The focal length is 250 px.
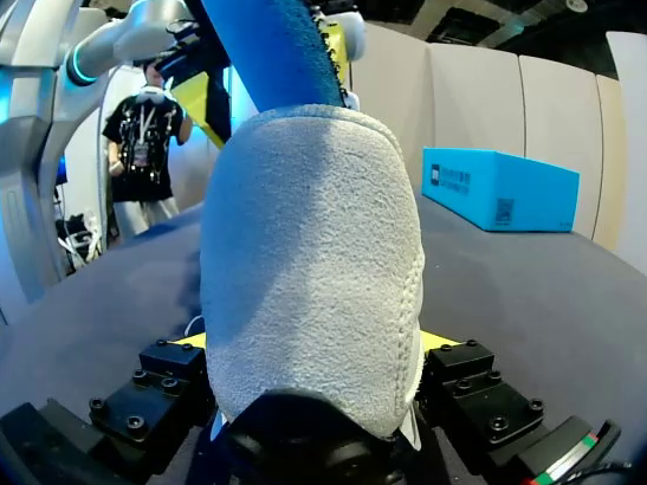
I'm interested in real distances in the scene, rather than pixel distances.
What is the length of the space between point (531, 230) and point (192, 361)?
1.804 feet

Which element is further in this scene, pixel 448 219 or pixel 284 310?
pixel 448 219

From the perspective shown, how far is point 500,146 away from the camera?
1.482 meters

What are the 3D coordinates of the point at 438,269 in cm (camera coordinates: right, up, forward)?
(12.8, -3.0, 25.7)

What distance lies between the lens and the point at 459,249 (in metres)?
0.309

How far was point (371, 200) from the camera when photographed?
2.54 inches

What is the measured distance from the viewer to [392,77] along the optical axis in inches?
56.95

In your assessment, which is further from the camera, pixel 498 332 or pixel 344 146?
pixel 498 332

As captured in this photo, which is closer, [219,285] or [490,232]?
[219,285]

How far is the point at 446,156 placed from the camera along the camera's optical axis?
51.3cm

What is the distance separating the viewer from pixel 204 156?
181.9cm

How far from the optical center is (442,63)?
1439 millimetres

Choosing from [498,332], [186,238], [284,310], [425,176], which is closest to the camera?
[284,310]

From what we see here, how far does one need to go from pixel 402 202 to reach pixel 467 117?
206.5cm

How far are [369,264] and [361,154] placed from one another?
0.030 m

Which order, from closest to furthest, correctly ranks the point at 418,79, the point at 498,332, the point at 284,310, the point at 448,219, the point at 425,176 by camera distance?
the point at 284,310, the point at 498,332, the point at 448,219, the point at 425,176, the point at 418,79

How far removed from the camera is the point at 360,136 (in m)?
0.065

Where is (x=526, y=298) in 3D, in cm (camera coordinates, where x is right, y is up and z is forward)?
(20.4, -5.7, 18.3)

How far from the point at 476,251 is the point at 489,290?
10.8cm

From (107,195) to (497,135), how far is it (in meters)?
3.949

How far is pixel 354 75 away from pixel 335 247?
1.744 meters

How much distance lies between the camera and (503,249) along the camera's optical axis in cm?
29.9

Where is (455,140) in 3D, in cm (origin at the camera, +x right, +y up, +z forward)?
(104.6, 79.7, 164.0)
